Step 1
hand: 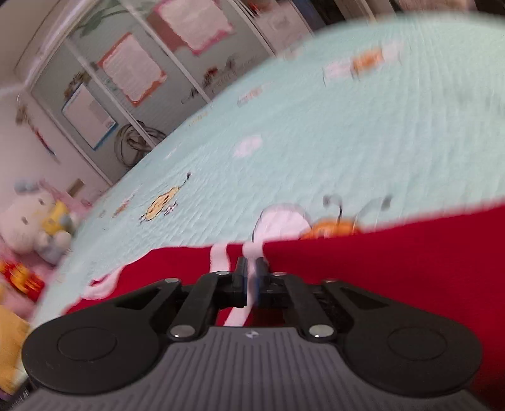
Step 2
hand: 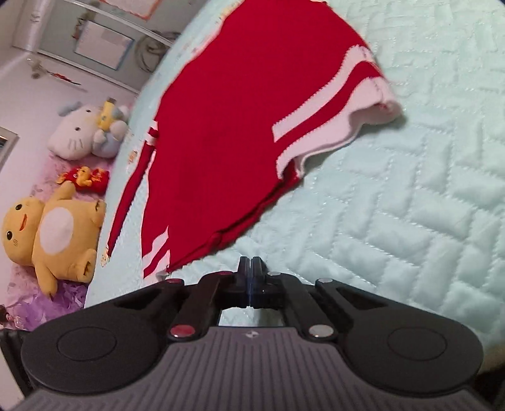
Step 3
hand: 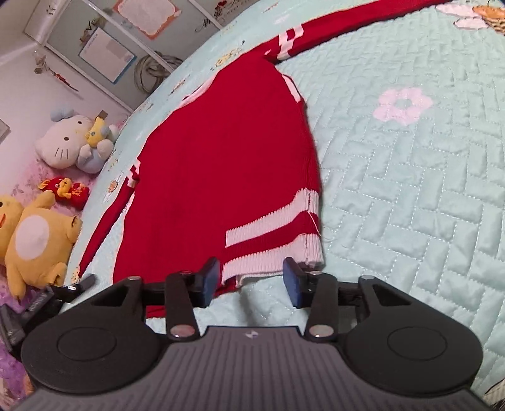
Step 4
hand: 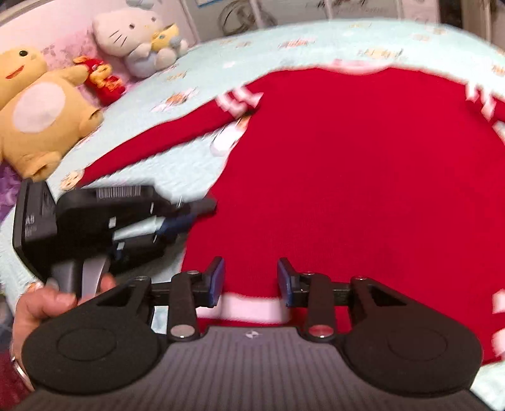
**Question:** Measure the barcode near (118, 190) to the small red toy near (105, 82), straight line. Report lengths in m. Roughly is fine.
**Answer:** 1.17 m.

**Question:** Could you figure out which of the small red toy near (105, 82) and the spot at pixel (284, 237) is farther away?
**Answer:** The small red toy near (105, 82).

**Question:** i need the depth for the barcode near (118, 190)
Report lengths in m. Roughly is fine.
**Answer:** 0.17 m.

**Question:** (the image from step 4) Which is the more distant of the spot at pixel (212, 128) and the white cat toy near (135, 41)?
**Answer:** The white cat toy near (135, 41).

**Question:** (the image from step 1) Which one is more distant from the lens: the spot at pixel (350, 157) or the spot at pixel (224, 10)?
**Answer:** The spot at pixel (224, 10).

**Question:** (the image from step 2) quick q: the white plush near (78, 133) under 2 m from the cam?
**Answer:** Yes.

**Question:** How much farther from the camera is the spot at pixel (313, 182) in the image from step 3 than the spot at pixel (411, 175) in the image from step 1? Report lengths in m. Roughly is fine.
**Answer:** 0.05 m.

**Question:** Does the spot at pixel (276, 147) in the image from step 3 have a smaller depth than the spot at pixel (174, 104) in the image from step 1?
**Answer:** Yes.

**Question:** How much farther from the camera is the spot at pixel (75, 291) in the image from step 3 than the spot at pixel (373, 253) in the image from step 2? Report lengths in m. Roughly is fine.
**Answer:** 0.10 m.

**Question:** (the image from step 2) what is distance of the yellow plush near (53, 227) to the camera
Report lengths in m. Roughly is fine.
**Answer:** 0.78 m.

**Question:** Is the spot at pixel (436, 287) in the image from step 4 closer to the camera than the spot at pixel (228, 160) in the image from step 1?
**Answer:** Yes.

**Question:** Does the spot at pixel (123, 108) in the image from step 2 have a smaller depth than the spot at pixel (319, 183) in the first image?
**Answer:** No.

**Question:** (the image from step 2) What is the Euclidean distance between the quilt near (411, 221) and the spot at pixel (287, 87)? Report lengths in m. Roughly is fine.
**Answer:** 0.15 m.

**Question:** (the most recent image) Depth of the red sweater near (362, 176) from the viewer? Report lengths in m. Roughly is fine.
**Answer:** 0.23 m.

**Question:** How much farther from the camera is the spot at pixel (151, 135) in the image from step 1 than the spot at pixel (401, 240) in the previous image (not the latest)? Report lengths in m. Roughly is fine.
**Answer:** 1.90 m.

